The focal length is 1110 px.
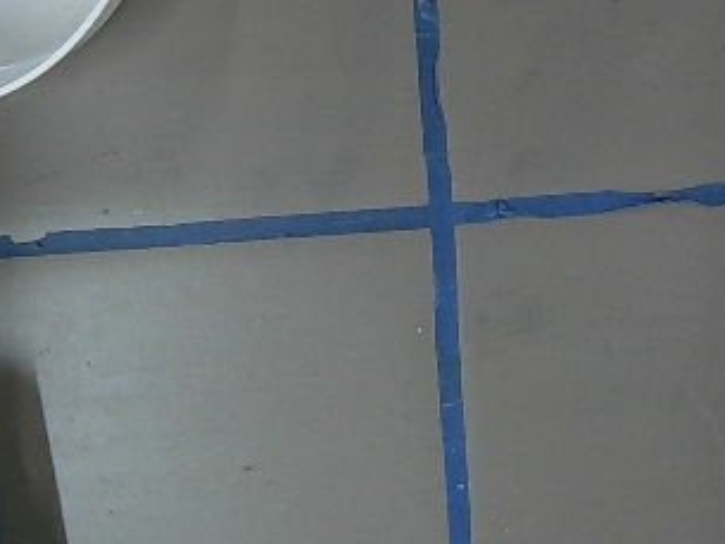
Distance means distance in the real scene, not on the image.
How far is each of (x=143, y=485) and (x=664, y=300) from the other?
0.242 m

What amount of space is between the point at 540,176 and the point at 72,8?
0.210 meters

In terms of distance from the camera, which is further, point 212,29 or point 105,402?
point 105,402

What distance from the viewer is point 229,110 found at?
0.466 meters

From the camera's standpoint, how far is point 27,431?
0.494 metres

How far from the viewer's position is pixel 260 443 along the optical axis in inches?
19.41

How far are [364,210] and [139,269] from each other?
102 millimetres

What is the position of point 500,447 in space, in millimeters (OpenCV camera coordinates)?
(60, 77, 491)

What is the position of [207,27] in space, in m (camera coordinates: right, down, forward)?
(-0.065, -0.103, 0.459)

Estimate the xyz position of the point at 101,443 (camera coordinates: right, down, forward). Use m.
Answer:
(-0.118, 0.077, 0.494)

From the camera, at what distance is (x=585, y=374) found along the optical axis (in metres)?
0.484

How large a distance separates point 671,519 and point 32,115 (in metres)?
0.329

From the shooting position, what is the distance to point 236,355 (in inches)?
19.12

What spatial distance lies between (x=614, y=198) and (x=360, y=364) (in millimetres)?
129

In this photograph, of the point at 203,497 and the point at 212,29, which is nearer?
the point at 212,29

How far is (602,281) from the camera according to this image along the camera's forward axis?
0.477m

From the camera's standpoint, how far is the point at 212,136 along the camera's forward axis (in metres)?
0.468

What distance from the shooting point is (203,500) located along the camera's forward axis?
19.63 inches

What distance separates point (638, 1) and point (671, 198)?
0.271 feet

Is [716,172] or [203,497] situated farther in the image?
[203,497]

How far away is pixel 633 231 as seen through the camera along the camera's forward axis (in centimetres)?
47.2
